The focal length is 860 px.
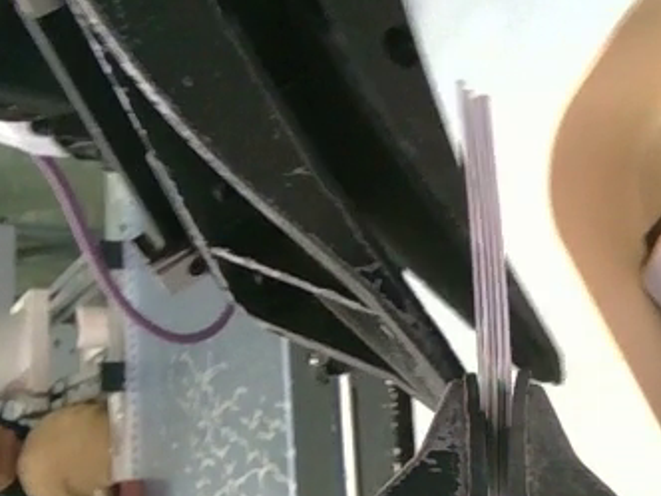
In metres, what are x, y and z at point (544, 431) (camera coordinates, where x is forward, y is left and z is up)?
(0.111, -0.029, -0.025)

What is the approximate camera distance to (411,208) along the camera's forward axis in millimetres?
188

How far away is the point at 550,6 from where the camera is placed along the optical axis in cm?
35.1

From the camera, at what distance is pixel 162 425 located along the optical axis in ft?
2.55

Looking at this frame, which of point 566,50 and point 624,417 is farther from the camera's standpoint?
point 566,50

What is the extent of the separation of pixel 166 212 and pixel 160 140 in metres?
0.03

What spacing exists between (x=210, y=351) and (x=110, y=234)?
0.34 m

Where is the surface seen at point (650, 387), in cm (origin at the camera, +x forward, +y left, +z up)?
(23.7, -9.3, -4.0)

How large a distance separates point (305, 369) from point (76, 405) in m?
0.54

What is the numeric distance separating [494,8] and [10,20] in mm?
199

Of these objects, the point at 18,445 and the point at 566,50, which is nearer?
the point at 566,50

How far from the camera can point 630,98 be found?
10.82 inches

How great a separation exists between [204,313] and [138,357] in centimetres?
18.5

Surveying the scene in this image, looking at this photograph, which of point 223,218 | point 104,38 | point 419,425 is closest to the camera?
point 104,38

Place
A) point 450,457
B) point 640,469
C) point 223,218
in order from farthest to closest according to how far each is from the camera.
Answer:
point 640,469, point 223,218, point 450,457

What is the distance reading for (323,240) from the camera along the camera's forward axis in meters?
0.18

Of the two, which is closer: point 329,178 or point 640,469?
point 329,178

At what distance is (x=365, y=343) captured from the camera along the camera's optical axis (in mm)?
209

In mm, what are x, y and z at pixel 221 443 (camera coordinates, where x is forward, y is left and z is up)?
(646, 76, -142)

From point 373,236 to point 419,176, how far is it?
0.02 metres

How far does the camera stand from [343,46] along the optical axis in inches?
7.04

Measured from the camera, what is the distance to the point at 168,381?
0.77 meters

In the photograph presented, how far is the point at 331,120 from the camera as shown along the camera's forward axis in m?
0.19
